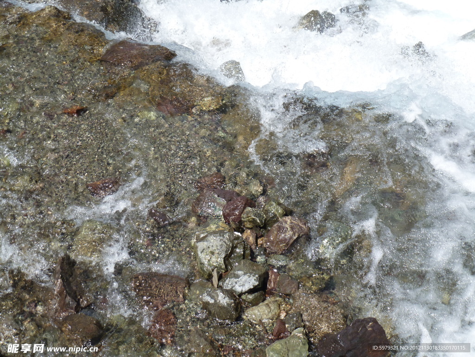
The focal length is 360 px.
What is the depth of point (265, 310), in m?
3.398
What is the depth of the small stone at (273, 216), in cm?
398.8
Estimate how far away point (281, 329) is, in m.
3.291
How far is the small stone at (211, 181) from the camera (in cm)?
442.6
